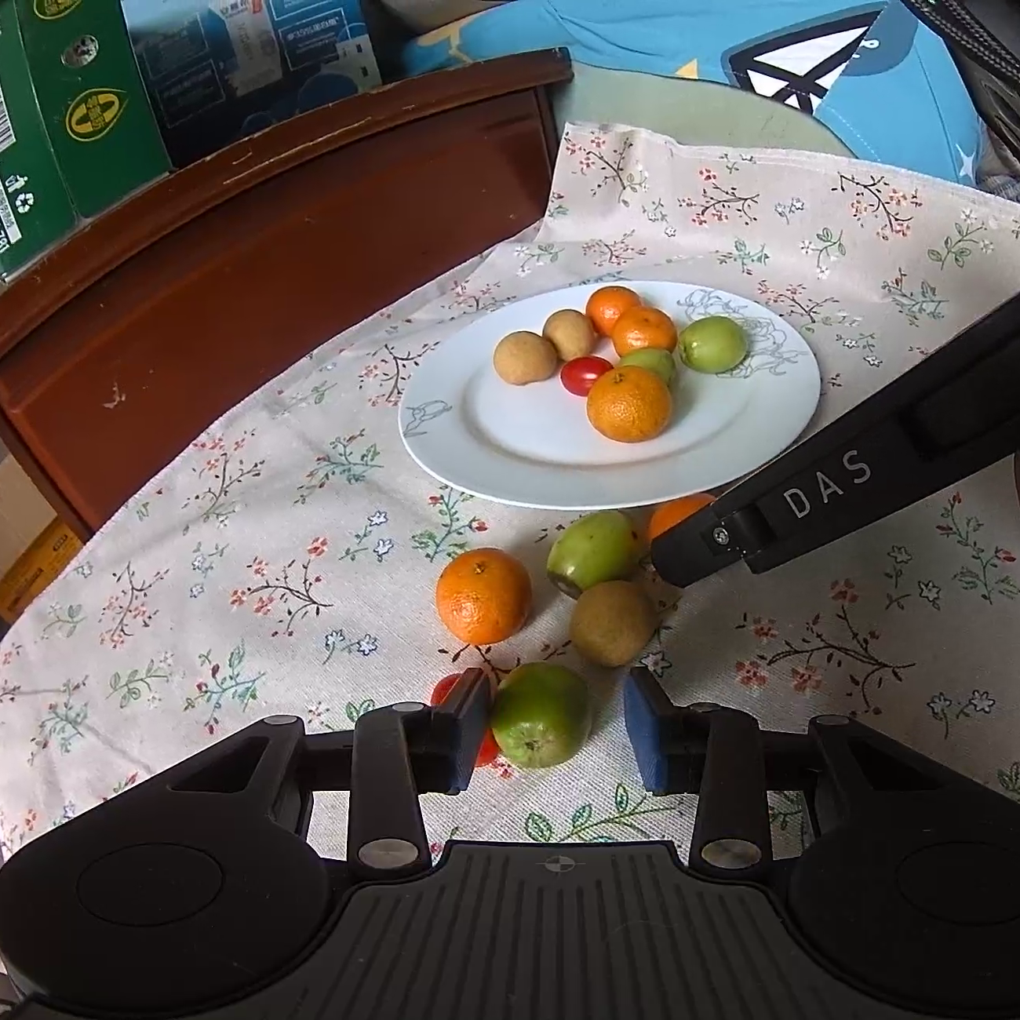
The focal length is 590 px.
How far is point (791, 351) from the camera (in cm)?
26.3
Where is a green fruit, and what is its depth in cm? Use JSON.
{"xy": [540, 713], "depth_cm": 15.4}
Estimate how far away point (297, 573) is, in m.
0.24
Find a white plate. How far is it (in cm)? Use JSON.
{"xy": [497, 440], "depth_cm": 26.1}
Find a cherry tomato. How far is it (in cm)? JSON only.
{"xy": [580, 373], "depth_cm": 26.3}
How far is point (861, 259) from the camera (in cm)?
31.2
